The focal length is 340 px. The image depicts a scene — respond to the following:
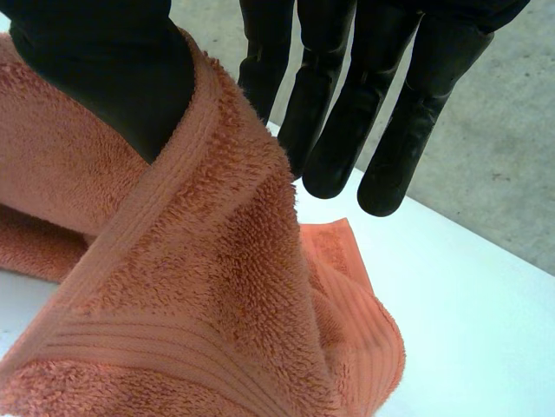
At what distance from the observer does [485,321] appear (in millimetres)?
414

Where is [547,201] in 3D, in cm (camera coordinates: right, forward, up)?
(45.9, 56.9, 0.6)

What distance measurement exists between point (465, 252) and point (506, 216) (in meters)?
0.128

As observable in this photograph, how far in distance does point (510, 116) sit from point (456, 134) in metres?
0.082

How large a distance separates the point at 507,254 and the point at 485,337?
28.0 cm

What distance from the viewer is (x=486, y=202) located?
0.609 m

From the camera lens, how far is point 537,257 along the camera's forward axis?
1.965 feet

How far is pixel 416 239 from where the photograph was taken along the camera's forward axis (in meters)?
0.528

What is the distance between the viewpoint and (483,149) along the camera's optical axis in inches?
23.12

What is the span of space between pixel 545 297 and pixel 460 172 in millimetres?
236

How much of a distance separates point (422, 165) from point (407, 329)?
369 mm

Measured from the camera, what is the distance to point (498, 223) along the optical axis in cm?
61.0

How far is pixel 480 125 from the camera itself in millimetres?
579

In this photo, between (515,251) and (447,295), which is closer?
(447,295)

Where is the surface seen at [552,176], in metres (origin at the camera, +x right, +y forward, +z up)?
(0.458, 0.556, 0.047)

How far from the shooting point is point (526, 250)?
603 millimetres

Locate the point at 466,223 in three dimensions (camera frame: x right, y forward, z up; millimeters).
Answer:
(356, 631, -34)

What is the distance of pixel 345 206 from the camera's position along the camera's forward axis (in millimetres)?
534

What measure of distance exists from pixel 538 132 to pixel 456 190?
151 millimetres

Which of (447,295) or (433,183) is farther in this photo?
(433,183)
